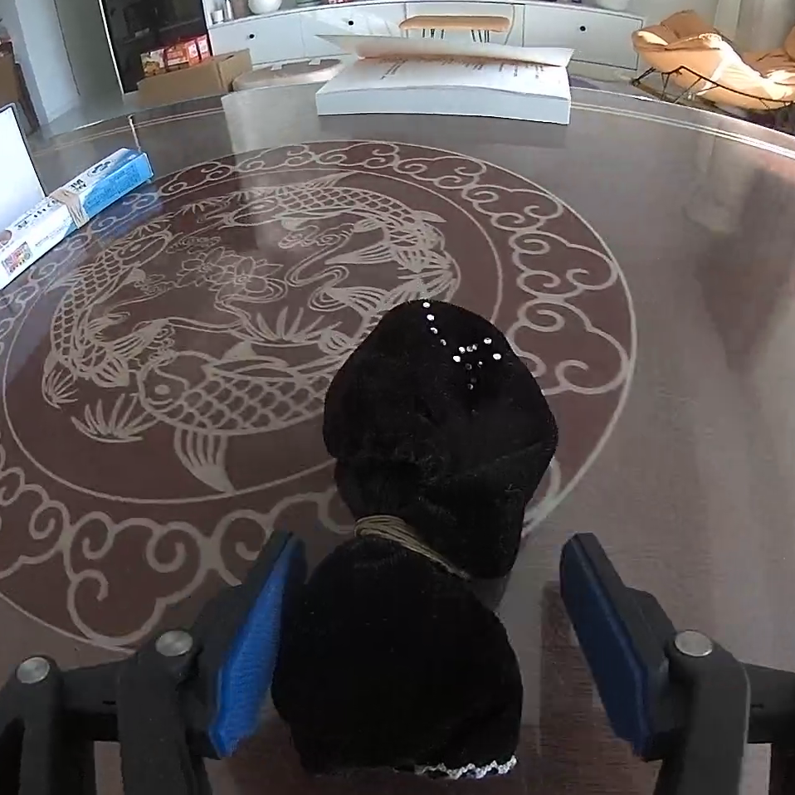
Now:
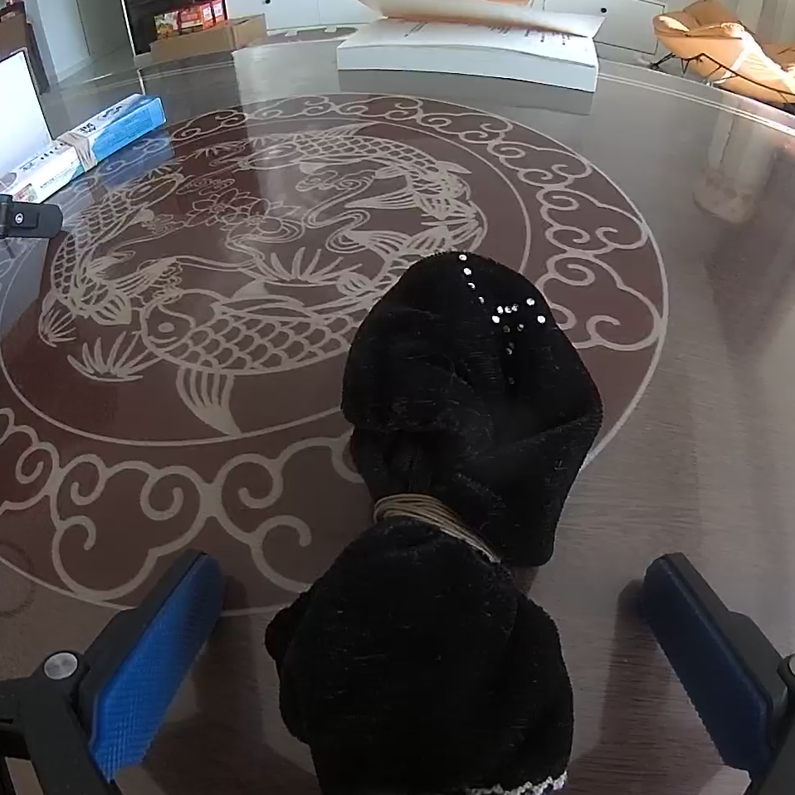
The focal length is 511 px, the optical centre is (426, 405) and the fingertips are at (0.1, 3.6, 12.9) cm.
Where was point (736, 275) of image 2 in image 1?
[716, 302]
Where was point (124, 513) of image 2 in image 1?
[132, 566]
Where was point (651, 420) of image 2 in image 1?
[617, 459]
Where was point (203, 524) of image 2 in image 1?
[205, 575]
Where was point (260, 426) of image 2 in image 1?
[252, 483]
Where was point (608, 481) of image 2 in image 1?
[576, 519]
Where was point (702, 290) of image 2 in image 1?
[673, 325]
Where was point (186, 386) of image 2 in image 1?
[183, 446]
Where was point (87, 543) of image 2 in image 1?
[100, 595]
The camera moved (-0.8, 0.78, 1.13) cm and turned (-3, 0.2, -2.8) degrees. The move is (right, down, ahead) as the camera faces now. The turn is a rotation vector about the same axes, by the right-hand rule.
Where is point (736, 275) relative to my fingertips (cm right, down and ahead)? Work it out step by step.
In image 1: (716, 302)
Lens distortion: too large to triangulate
Depth: about 18.7 cm
Right of the camera: about 13.4 cm
Down from the camera: about -5.7 cm
Offset = (right, down, depth) - fingertips = (13.4, -5.7, 18.7) - (0.1, 3.6, 12.9) = (13.3, -9.3, 5.8) cm
If I closed now, would that point be between the fingertips? no
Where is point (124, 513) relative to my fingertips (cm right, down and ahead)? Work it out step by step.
In image 1: (132, 566)
Lens distortion: too large to triangulate
Depth: about 12.3 cm
Right of the camera: about -8.5 cm
Down from the camera: about 3.0 cm
Offset = (right, down, depth) - fingertips = (-8.5, 3.0, 12.3) - (0.1, 3.6, 12.9) = (-8.6, -0.6, -0.6) cm
If I closed now, would that point be between the fingertips? no
